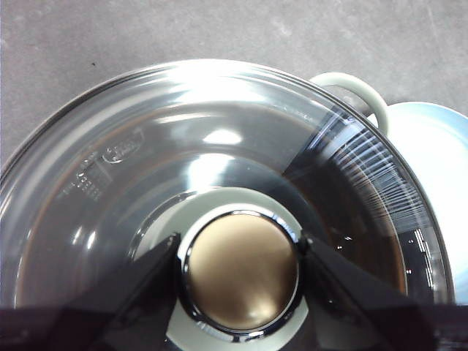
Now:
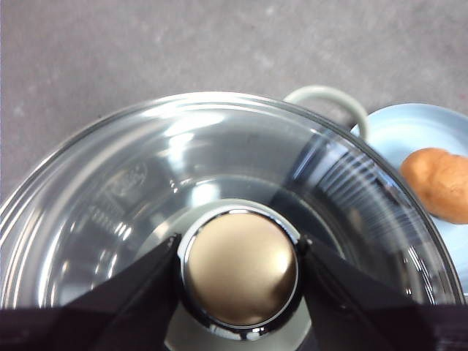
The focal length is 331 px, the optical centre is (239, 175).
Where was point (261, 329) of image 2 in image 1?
moved
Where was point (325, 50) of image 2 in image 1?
[348, 28]
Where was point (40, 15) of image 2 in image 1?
out of view
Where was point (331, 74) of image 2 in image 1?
[350, 55]
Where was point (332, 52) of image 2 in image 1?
[354, 31]
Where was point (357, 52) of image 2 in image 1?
[381, 35]
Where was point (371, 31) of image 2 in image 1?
[398, 15]
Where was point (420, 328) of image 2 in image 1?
on the gripper
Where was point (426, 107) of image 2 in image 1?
[441, 108]
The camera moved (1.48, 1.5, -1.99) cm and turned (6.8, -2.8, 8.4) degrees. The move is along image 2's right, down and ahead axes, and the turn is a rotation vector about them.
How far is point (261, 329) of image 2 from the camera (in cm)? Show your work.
In image 1: it moved, so can't triangulate
Estimated depth ≈ 10.5 cm
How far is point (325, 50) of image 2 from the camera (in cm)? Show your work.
In image 1: (348, 28)
Lens distortion: small
With the camera's turn undone = (348, 28) rotated by (-6.8, 2.8, -8.4) degrees = (341, 56)
Disparity in x = 341 − 325 = 16 px
Pixels from centre = 341 − 239 = 102 px
Depth = (focal length × move right − pixels from centre × move ahead) / disparity = (331 × 1.48 − 102 × (-1.99)) / 16 = (489.88 − (-202.98)) / 16 = 692.86 / 16 = 43.3 cm
